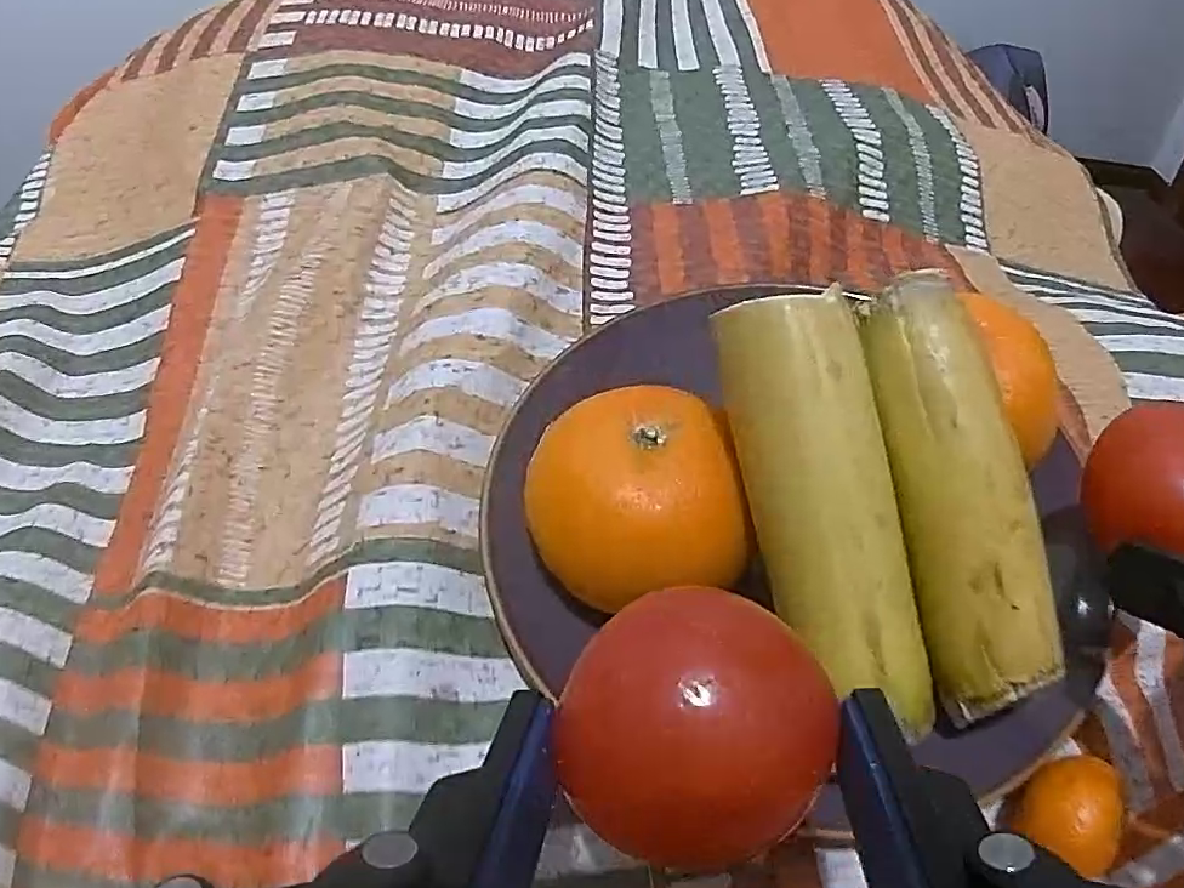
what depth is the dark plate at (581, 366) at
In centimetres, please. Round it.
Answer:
25 centimetres
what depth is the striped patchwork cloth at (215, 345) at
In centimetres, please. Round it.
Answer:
24 centimetres
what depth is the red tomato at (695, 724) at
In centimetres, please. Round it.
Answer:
11 centimetres
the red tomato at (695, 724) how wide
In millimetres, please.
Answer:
45 millimetres
